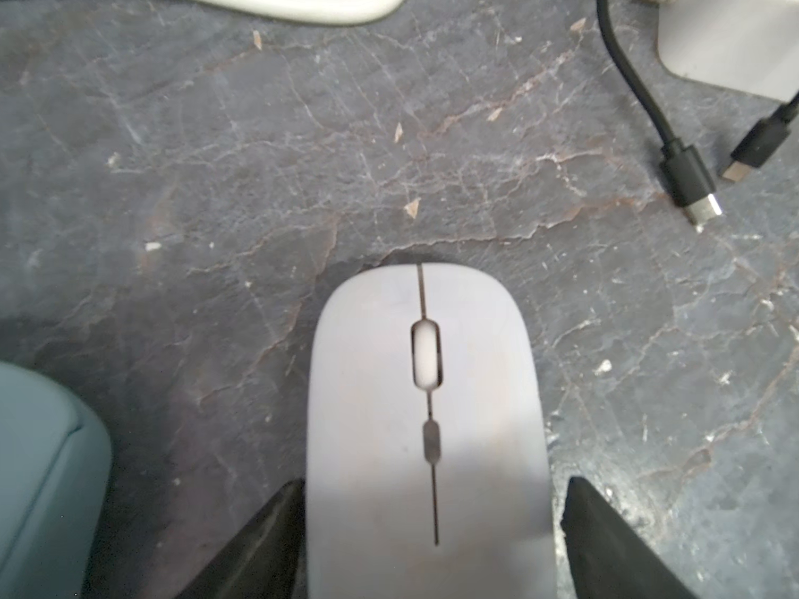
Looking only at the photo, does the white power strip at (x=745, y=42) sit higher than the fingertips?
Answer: Yes.
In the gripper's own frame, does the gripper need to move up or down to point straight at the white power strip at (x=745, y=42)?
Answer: The gripper should go up.
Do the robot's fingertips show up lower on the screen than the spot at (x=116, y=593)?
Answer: No.
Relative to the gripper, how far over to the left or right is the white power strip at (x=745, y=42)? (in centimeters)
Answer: 9.9 centimeters right, roughly.
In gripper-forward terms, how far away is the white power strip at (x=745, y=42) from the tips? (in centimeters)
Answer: Roughly 7.2 centimeters.
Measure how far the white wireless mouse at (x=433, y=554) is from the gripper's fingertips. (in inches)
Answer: Approximately 0.8 inches.
